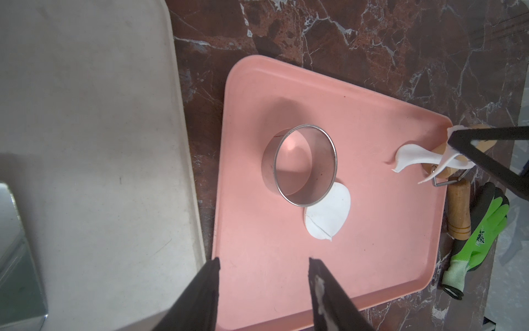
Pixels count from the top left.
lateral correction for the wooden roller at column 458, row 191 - Right.
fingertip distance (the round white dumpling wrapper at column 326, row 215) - 14.7 cm.
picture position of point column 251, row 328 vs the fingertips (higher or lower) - Lower.
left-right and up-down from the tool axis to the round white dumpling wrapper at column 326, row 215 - Right 7.5 cm / down 6.3 cm.
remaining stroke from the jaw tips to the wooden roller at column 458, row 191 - 18.9 cm.
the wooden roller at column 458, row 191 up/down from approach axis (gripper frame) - Down 8.4 cm.
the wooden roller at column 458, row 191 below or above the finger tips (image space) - Above.
